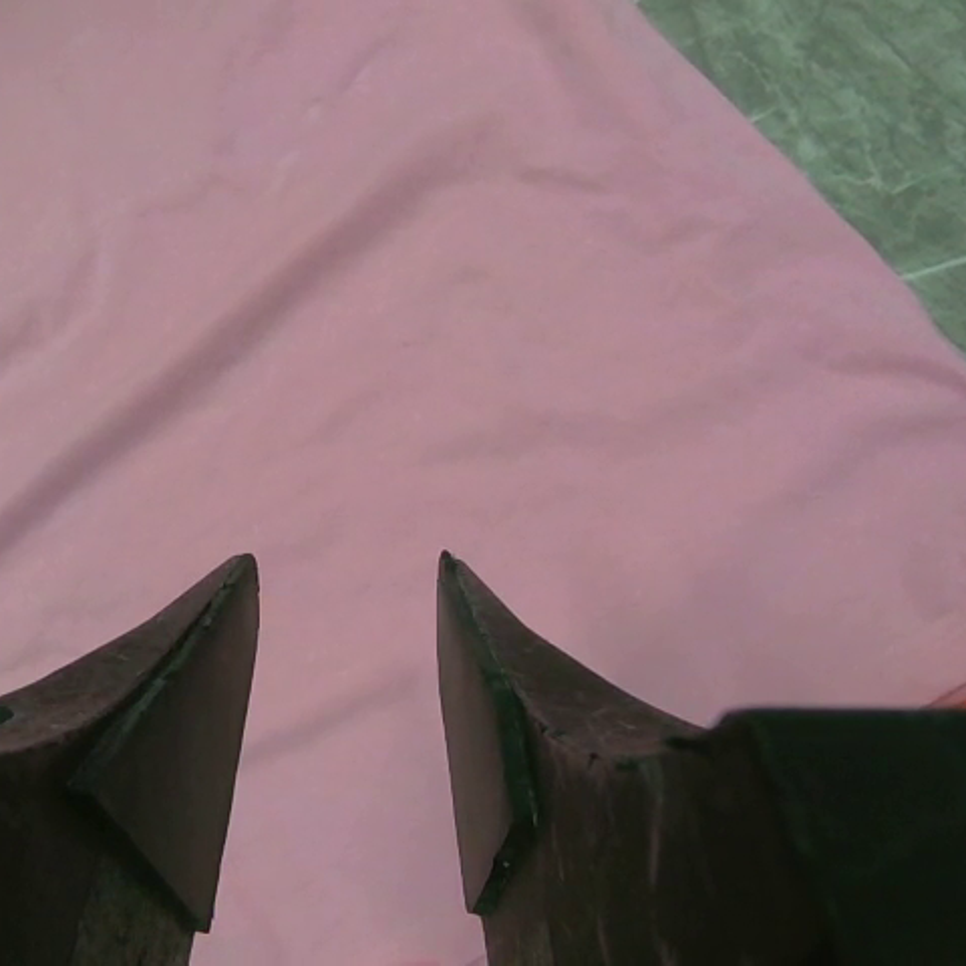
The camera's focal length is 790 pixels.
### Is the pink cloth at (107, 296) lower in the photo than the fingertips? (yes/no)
No

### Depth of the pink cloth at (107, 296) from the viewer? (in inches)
About 13.1in

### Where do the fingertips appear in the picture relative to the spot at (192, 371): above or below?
Below

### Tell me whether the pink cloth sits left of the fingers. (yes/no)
Yes

